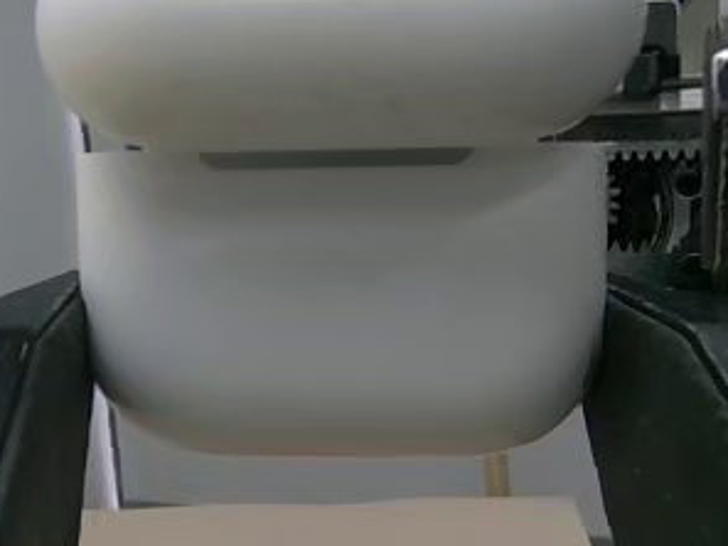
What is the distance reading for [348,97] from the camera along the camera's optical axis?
7.5 centimetres

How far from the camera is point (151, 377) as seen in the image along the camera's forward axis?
0.09m

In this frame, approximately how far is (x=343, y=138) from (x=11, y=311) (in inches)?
1.35

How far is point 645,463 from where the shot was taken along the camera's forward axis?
0.280 feet

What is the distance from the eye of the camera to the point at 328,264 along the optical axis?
0.285 feet

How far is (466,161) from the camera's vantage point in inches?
3.37

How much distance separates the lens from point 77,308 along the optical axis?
90 mm

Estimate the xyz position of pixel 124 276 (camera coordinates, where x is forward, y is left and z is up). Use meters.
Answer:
(0.087, 0.022, 0.000)

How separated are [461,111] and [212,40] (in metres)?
0.02

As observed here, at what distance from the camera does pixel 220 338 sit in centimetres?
8.8

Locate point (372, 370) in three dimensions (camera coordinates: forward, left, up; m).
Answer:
(0.088, -0.001, -0.009)

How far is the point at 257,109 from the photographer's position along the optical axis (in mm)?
76

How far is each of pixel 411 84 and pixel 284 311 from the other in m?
0.02

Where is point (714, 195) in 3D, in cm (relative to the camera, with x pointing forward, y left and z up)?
(13.4, -4.6, 1.0)

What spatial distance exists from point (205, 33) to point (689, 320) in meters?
0.04

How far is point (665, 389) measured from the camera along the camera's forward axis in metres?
0.08

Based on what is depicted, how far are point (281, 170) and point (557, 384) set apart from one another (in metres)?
0.03

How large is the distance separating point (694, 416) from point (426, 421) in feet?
0.08
